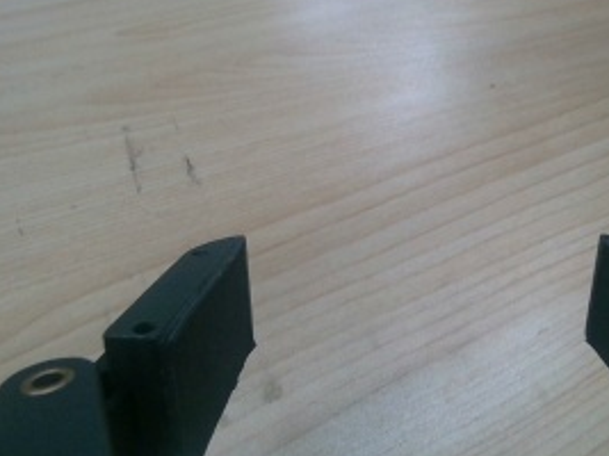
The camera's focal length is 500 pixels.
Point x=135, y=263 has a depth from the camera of 18.1 cm.
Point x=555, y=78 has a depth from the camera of 23.4 cm.
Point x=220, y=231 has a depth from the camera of 18.8 cm.
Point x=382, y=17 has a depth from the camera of 27.5 cm.
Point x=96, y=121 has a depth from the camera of 23.0 cm.
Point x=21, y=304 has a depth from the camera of 17.4 cm.
